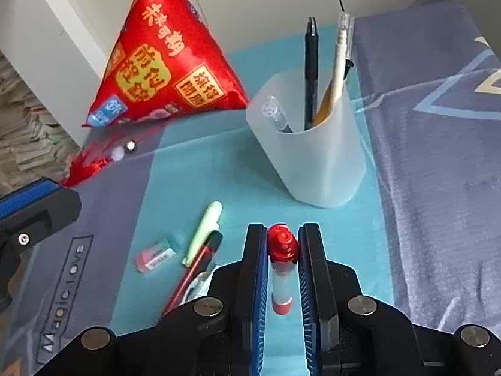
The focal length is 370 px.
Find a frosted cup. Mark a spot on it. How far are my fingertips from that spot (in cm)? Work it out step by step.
Where the fingertips would meet: pixel (284, 240), depth ≈ 12.9 cm
Frosted cup: pixel (319, 163), depth ≈ 26.3 cm
Forward = object depth - fingertip depth = 26.3 - 12.9 = 13.4 cm
Right of the fingertips ≈ 2.6 cm
Down from the fingertips ≈ -1.9 cm
Straight-line distance = √(forward² + right² + down²) = √(13.4² + 2.6² + (-1.9)²) = 13.8 cm
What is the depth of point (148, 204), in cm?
38.2
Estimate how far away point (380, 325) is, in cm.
7.2
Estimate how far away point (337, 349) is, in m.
0.07
